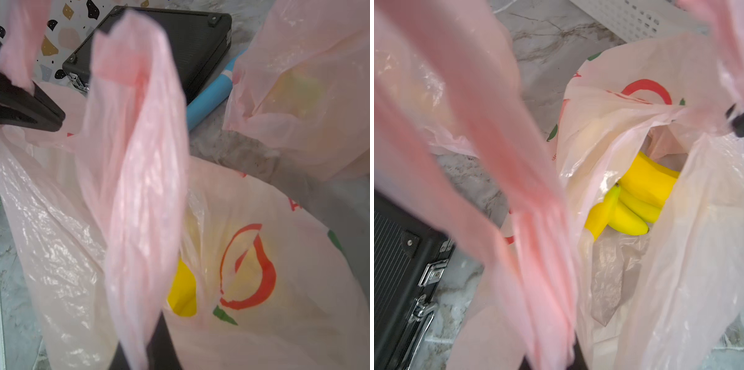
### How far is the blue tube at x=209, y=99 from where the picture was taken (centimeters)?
34.5 centimetres

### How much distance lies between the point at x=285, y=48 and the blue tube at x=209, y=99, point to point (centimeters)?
13.7 centimetres

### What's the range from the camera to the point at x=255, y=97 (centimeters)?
25.5 centimetres

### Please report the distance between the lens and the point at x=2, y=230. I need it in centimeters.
33.1 centimetres

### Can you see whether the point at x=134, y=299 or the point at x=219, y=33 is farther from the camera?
the point at x=219, y=33

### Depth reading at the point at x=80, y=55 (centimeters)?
41.6 centimetres

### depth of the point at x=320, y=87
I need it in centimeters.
21.6 centimetres

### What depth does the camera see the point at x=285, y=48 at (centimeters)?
22.1 centimetres

